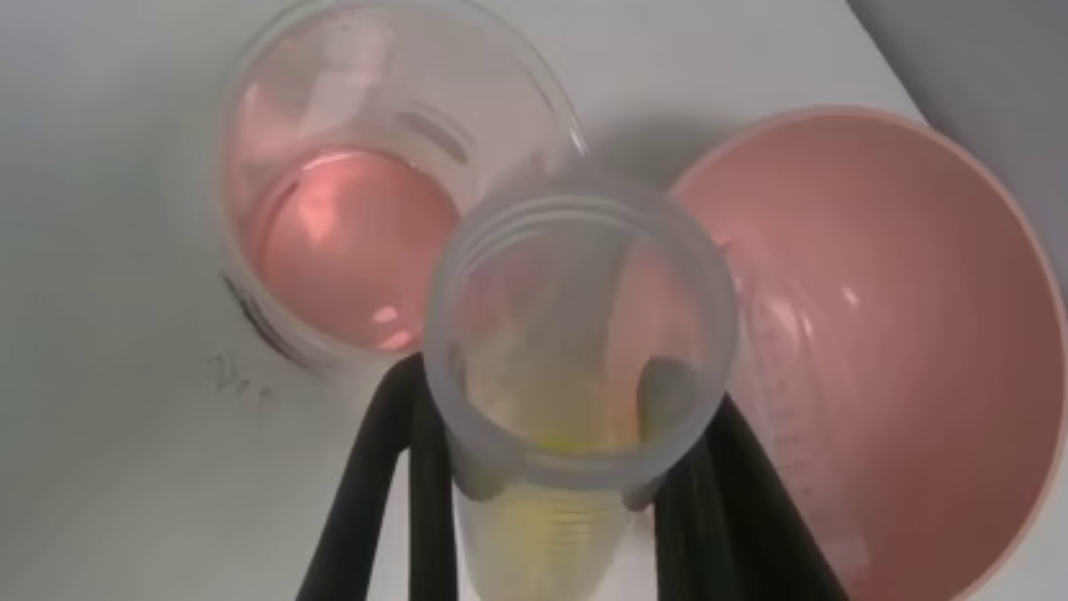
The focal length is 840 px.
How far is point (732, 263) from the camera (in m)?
0.287
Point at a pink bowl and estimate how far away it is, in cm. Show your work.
Pixel: (848, 204)
Edges: (810, 112), (1003, 555)
Size in the image = sqrt((1003 - 810)**2 + (555 - 112)**2) = 483 px
Physical size ~ 14.3 cm
Distance from the camera = focal length * physical size / size in the image = 840 * 14.3 / 483 = 24.9 cm
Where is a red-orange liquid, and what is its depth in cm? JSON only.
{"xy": [350, 222], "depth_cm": 27.4}
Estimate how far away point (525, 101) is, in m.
0.196
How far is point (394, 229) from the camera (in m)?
0.277
